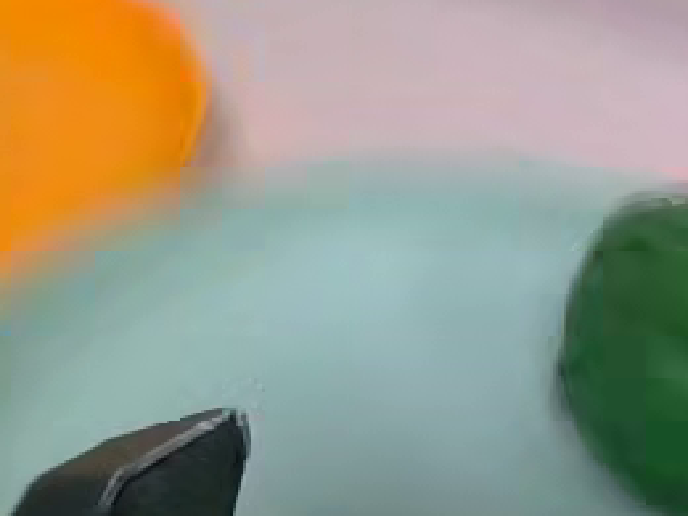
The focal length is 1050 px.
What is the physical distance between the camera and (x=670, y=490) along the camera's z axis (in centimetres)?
14.8

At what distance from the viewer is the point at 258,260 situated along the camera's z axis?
216mm

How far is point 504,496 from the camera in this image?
173 millimetres

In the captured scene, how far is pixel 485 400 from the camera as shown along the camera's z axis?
0.631 ft

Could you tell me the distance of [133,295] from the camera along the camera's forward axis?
202mm

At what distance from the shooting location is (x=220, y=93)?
290mm

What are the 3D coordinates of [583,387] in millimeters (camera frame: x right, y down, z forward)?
(37, 20, 158)

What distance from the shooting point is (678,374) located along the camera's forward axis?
144 millimetres

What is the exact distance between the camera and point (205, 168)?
26.0 centimetres

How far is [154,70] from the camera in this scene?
0.885 feet
